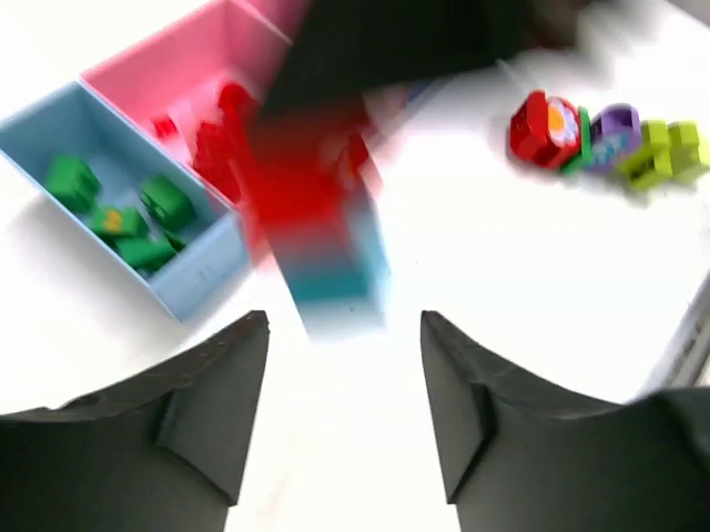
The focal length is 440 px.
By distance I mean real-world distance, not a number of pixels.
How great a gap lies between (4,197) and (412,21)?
0.390 m

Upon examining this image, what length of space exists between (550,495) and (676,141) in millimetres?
478

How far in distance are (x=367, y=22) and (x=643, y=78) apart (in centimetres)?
57.2

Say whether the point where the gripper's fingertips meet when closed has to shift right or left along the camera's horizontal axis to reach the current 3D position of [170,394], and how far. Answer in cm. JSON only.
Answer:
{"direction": "left", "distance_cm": 3.2}

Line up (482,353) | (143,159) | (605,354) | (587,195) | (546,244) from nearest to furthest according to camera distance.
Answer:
(482,353) → (143,159) → (605,354) → (546,244) → (587,195)

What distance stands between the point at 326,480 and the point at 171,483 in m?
0.231

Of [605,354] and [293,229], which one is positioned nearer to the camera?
[293,229]

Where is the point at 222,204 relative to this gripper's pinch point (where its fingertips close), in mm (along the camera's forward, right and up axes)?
(145, -86, 62)

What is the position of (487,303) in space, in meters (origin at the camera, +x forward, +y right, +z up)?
(0.366, 0.109, -0.026)

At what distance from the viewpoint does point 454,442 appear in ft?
0.395

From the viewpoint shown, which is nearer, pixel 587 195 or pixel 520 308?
pixel 520 308

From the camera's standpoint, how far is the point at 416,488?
11.80 inches

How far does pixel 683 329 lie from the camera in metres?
0.380

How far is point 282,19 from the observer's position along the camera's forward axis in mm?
448

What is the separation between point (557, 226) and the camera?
16.05 inches

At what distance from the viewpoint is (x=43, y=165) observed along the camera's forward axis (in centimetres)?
32.9

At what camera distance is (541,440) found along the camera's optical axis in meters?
0.062

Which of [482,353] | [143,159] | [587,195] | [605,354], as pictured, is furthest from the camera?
[587,195]

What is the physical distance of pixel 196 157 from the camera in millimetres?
377

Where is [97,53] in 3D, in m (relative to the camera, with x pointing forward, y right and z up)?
(0.418, -0.254, 0.213)

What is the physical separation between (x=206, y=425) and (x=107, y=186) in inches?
12.66

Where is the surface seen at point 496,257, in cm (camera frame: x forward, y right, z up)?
(38.5, 12.3, 1.3)

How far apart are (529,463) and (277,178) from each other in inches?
3.66

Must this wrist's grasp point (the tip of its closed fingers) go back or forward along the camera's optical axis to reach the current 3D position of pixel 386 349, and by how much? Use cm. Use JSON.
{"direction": "forward", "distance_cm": 18.8}

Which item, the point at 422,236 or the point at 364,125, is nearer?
the point at 364,125

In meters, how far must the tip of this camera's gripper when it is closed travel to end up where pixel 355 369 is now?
0.188

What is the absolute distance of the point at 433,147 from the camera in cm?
42.7
